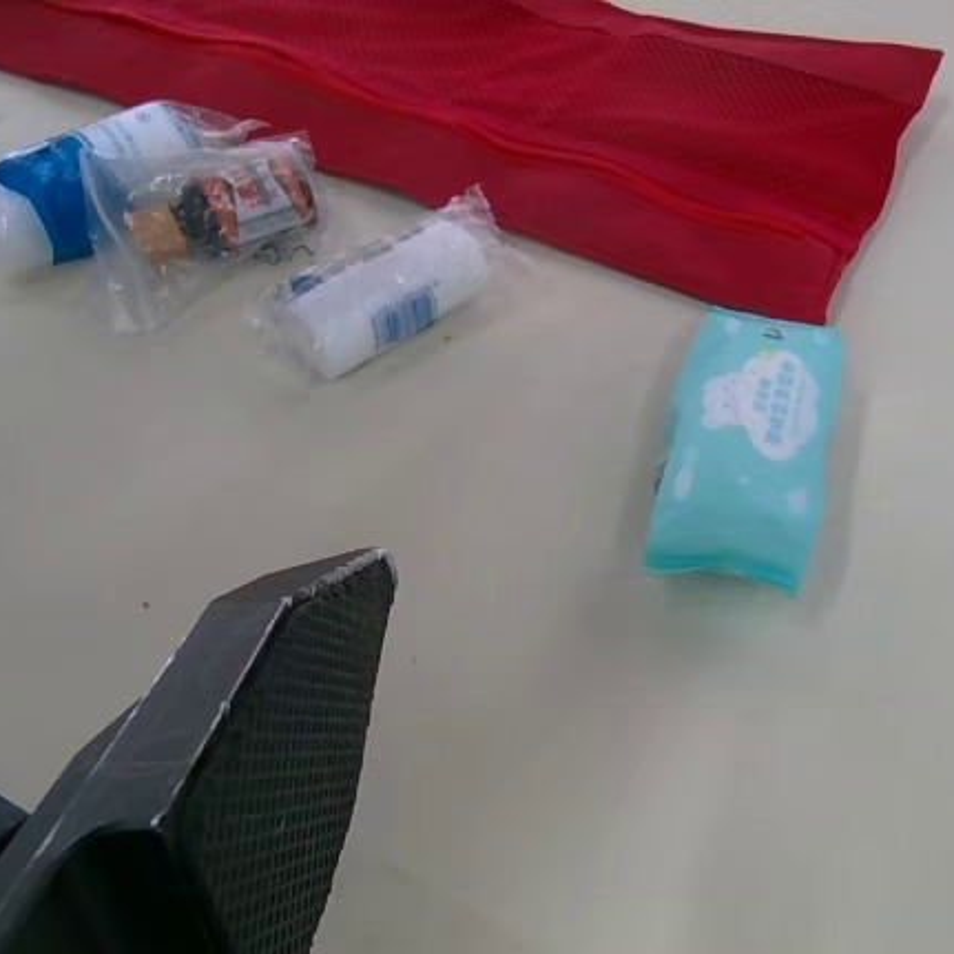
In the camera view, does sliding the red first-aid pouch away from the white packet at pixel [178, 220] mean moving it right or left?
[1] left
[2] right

[2] right

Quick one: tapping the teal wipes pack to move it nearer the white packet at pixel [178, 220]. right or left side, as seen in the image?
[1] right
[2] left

[1] right

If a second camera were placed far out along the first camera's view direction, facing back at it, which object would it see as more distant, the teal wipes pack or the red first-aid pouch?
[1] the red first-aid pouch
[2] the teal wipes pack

[2] the teal wipes pack

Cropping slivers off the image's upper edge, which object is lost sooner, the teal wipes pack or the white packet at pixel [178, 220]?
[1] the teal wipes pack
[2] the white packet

[2] the white packet

